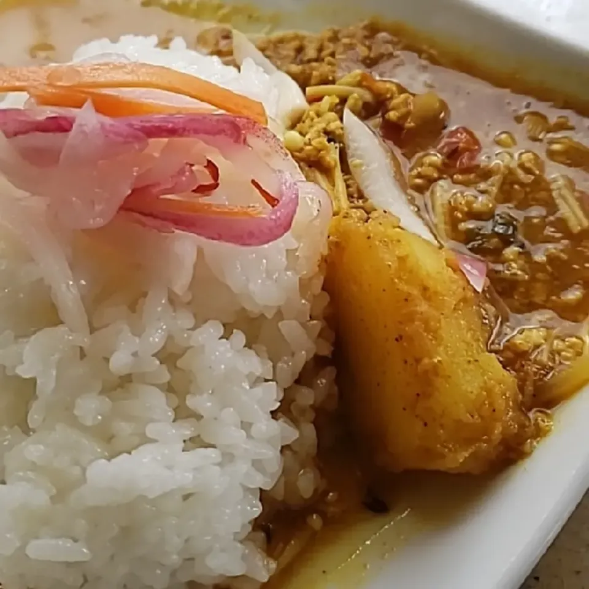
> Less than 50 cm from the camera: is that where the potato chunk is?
yes
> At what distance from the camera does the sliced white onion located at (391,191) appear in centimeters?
24.7 cm
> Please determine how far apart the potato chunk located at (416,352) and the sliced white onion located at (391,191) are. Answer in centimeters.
5.2 cm
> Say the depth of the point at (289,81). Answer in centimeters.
27.2 cm
